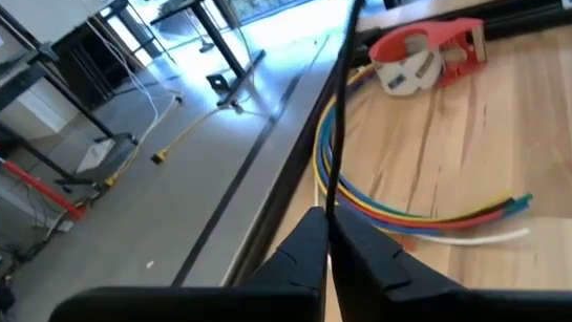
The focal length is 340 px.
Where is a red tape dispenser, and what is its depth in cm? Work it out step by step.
Location: (430, 52)
Endpoints: (422, 22), (437, 85)
Apparent span = sqrt((437 - 422)**2 + (85 - 22)**2) = 65 px
True span ~ 8.2 cm
Distance from the camera = focal length * true span / apparent span = 340 * 8.2 / 65 = 42.9 cm
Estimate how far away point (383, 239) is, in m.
0.08
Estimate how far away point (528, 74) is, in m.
0.37
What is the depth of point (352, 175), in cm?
39.1
